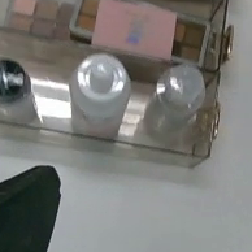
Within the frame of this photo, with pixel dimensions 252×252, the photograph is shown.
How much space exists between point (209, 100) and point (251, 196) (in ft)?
0.34

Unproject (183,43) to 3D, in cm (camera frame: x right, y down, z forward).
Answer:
(5.6, -8.0, 49.0)

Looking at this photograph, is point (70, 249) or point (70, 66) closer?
point (70, 249)

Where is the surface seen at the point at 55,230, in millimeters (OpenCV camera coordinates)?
(-60, 91, 465)

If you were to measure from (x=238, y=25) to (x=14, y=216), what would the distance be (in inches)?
17.31

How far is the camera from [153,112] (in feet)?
1.45

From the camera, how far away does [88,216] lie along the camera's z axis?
469 millimetres

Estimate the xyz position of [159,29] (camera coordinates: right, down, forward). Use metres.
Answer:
(0.031, -0.090, 0.474)

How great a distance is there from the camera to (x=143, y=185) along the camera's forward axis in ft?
1.57

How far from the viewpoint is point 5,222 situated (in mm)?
124

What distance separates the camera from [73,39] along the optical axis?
0.49 m

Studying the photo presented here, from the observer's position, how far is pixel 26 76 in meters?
0.40

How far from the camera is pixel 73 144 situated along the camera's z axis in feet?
1.59

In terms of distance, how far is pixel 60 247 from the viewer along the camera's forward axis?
0.46 metres

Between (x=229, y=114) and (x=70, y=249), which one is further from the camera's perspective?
(x=229, y=114)

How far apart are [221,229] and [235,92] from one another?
0.14m

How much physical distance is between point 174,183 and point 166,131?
0.05m

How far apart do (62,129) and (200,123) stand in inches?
4.97

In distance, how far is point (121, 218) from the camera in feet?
1.54

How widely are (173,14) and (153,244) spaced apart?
0.702 ft
